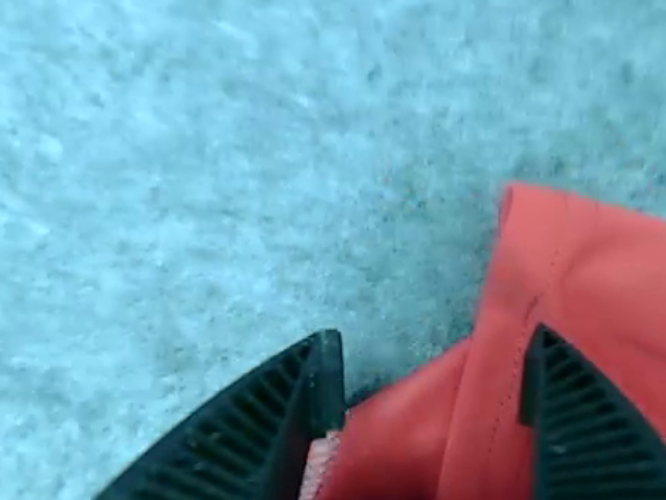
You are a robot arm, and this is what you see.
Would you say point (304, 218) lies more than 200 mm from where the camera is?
Nope
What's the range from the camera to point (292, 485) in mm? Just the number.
106
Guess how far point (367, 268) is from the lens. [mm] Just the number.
137
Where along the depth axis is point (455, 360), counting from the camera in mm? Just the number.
131
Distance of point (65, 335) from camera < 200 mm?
Yep
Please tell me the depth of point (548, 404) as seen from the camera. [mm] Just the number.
103
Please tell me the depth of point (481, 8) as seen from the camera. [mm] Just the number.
129
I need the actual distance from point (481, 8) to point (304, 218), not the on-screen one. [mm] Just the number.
53
